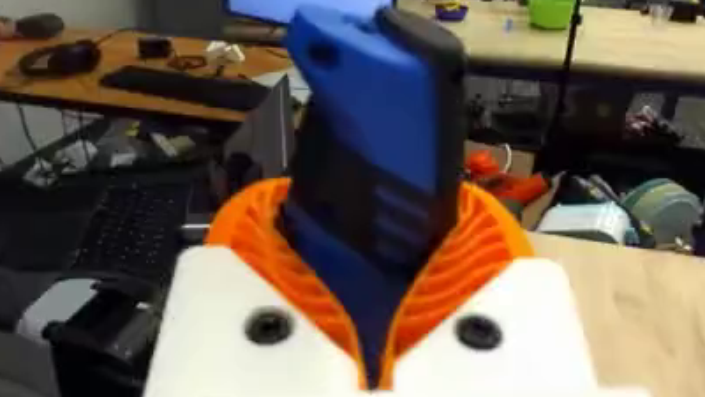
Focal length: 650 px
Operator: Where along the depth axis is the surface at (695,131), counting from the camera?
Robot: approximately 3.29m
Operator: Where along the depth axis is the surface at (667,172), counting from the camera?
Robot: approximately 2.28m
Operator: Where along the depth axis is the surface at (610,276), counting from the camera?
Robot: approximately 0.82m
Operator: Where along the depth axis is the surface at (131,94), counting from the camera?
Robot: approximately 1.46m
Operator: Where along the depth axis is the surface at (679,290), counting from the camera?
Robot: approximately 0.80m
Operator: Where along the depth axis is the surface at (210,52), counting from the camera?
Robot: approximately 1.72m
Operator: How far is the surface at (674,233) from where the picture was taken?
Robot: approximately 1.13m
